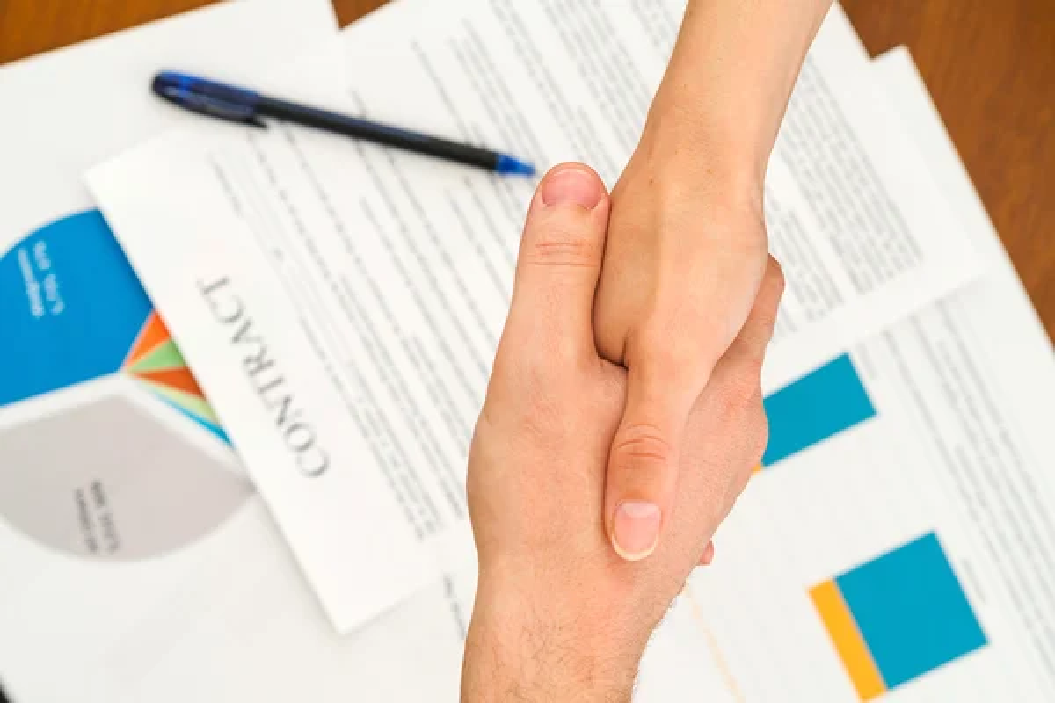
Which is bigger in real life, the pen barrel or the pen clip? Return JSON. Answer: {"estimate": "pen barrel"}
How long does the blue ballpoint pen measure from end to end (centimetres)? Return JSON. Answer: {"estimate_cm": 14.4}
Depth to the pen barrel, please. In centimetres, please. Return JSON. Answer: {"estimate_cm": 48.6}
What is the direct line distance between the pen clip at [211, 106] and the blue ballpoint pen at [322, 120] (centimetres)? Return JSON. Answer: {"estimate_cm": 4.1}
